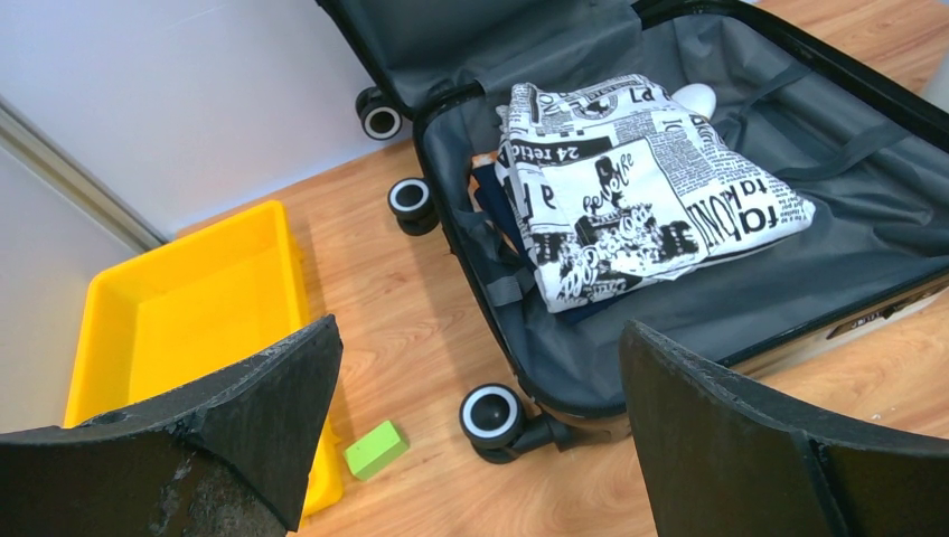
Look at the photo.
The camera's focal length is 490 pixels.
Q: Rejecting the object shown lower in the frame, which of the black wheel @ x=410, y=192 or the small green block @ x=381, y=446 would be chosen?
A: the black wheel
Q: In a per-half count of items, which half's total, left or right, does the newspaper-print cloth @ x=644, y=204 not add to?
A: left
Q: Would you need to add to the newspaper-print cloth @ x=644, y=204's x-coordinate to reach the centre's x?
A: no
